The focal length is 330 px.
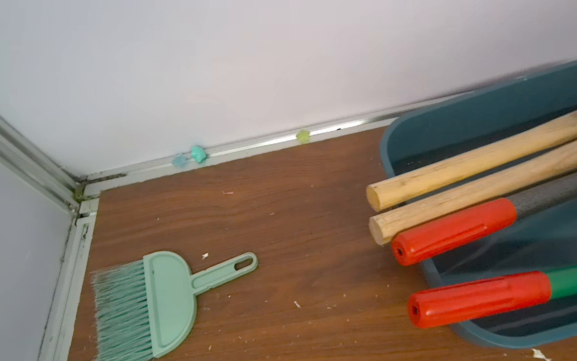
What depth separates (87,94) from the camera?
1.427 ft

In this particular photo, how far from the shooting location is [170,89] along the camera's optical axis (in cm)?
43.8

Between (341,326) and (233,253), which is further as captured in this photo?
(233,253)

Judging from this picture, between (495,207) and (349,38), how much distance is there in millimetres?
246

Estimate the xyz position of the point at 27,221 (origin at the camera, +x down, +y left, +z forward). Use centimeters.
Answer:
(5.2, 32.8, 44.7)

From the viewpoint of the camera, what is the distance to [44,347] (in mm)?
390

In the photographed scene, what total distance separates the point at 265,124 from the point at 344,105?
0.12 m

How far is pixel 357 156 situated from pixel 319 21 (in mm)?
155

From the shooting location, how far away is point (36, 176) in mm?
474

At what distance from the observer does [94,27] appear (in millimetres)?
379

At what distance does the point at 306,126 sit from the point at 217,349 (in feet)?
0.99

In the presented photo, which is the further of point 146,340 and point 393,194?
point 146,340

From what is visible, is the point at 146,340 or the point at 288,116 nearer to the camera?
the point at 146,340

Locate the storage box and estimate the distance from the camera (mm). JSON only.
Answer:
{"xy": [524, 105], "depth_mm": 370}

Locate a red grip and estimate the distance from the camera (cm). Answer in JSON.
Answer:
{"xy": [455, 231], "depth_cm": 25.2}

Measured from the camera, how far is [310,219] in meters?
0.40

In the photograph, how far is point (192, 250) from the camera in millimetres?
410

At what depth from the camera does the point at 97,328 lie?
37.0 centimetres

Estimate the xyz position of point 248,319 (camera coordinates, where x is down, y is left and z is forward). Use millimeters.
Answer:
(141, 43, 342)
